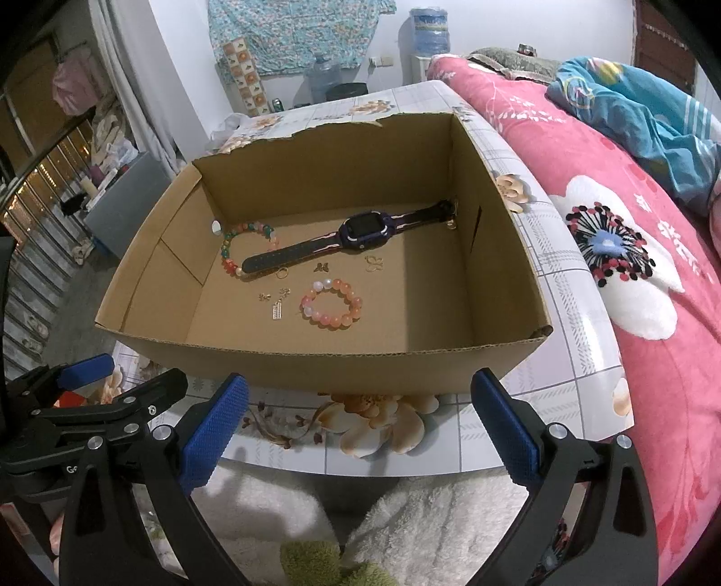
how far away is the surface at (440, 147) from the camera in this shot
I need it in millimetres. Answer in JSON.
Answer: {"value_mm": 239}
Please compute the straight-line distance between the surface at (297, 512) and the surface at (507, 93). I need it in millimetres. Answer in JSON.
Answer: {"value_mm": 819}
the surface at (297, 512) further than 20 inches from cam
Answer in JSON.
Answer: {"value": false}
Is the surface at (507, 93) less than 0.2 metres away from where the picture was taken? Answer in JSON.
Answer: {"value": false}
